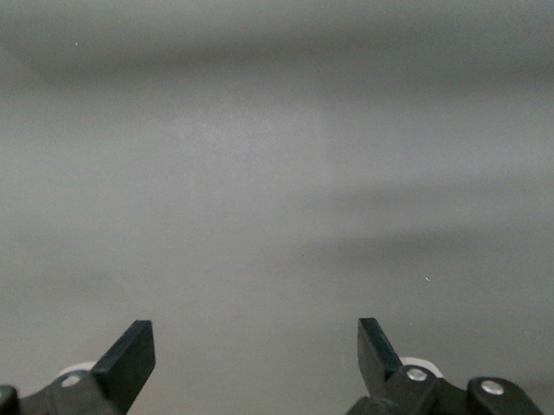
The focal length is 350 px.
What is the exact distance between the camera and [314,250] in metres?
0.535

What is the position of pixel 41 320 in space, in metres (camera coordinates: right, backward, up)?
(-0.408, -0.603, -0.197)

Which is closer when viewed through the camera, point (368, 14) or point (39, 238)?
point (368, 14)

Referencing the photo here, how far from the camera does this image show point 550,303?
1.698 ft

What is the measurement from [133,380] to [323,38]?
0.477 meters

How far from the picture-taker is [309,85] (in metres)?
0.493

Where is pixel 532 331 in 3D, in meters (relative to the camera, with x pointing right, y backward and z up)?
(0.392, -0.528, -0.190)

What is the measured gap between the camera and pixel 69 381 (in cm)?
10.0

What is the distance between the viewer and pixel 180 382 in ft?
1.970

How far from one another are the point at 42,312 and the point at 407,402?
68.4 cm

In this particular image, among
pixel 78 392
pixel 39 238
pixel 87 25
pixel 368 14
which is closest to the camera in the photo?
pixel 78 392

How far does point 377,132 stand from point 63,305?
585 mm

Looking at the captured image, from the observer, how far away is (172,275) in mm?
565

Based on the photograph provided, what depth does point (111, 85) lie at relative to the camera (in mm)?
518

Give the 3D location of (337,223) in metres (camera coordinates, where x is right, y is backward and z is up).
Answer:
(0.091, -0.525, -0.024)

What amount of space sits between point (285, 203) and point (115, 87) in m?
0.306

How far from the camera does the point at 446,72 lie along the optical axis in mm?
474

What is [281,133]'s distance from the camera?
509 mm

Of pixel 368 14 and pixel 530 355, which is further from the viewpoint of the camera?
pixel 530 355

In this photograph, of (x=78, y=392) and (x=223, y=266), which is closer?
(x=78, y=392)

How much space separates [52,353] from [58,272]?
0.154 metres

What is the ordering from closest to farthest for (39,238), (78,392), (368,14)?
(78,392), (368,14), (39,238)

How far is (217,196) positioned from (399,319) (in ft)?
1.120
